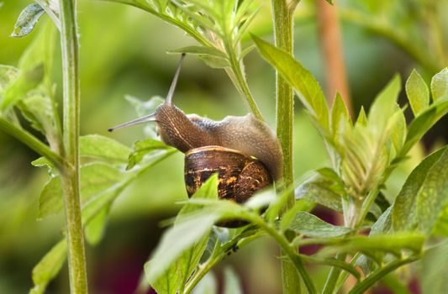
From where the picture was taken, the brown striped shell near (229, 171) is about 14.2 inches away.
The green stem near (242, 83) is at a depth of 12.6 inches.
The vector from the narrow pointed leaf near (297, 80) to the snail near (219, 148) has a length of 3.6 inches.
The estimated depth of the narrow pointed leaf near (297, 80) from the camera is 11.2 inches.
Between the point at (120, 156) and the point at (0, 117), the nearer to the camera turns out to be the point at (0, 117).
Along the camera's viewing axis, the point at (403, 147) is 11.4 inches out.
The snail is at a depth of 14.6 inches.
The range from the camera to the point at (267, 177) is 14.4 inches.
